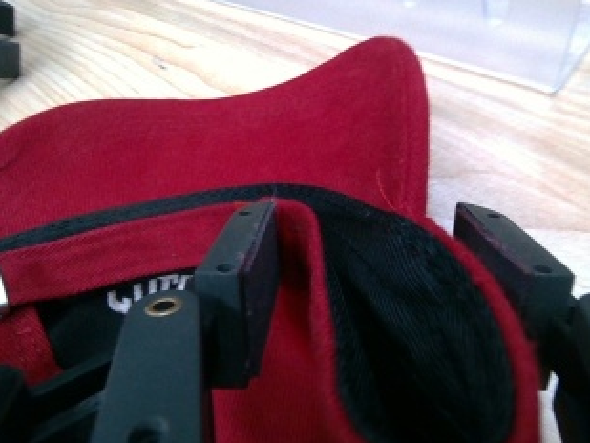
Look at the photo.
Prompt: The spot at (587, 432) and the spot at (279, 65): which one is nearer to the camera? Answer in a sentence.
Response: Depth-wise, of the spot at (587, 432) and the spot at (279, 65), the nearer is the spot at (587, 432).

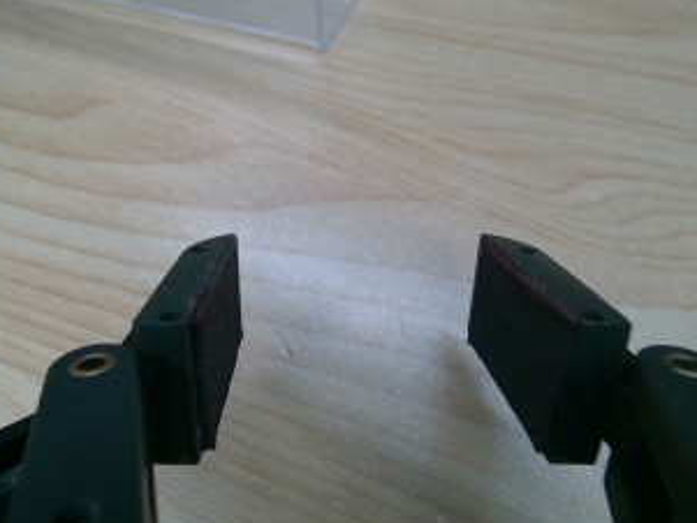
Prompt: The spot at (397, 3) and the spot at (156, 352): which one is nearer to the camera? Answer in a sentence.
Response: Depth-wise, of the spot at (397, 3) and the spot at (156, 352), the nearer is the spot at (156, 352).

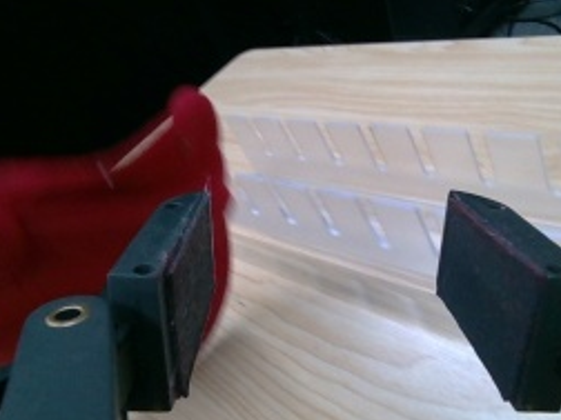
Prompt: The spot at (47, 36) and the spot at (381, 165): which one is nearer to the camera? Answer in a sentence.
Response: Depth-wise, of the spot at (47, 36) and the spot at (381, 165), the nearer is the spot at (381, 165).

